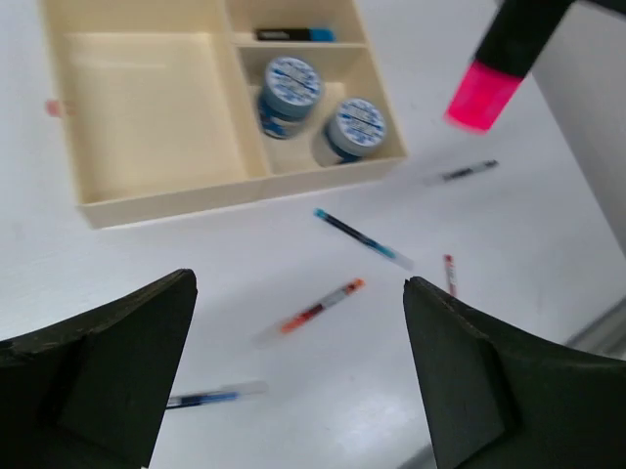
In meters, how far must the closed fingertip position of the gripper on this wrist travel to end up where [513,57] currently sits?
0.14

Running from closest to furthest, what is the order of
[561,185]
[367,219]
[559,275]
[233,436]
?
[233,436] < [367,219] < [559,275] < [561,185]

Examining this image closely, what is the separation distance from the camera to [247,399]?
38.1 centimetres

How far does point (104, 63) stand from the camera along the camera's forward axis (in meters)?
0.41

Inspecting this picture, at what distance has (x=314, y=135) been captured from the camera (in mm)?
479

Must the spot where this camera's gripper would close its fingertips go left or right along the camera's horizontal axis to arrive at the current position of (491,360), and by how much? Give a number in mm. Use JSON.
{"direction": "right", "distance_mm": 42}

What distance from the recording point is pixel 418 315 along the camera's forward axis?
0.420 ft

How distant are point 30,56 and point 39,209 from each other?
165 mm

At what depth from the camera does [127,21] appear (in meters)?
0.41

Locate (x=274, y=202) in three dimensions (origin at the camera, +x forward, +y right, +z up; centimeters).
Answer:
(44.2, -4.4, 4.1)

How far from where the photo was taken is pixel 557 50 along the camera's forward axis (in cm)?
68.2

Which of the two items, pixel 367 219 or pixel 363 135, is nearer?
pixel 363 135

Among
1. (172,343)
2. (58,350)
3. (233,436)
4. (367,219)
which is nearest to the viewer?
(58,350)

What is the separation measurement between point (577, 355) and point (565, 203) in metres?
0.66

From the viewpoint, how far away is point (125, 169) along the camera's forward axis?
391 mm

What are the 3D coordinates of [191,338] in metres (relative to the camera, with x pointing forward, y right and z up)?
(0.376, -0.119, -0.099)

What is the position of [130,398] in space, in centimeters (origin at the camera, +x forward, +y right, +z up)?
(9.7, -4.7, -4.1)

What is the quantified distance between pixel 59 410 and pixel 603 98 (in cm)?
83.3

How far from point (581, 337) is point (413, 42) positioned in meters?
0.51

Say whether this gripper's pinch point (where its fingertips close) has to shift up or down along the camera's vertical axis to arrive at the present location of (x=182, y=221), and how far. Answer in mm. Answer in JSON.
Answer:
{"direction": "up", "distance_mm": 34}

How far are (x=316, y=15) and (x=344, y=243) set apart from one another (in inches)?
11.59

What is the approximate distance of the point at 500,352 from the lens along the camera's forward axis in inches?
2.94

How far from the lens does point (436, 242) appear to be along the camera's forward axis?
50.9 centimetres

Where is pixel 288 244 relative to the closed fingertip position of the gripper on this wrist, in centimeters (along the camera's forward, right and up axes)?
(28.7, -2.2, 0.9)

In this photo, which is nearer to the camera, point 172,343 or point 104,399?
point 104,399

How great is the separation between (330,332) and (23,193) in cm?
33.3

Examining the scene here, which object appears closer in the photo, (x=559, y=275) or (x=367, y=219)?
(x=367, y=219)
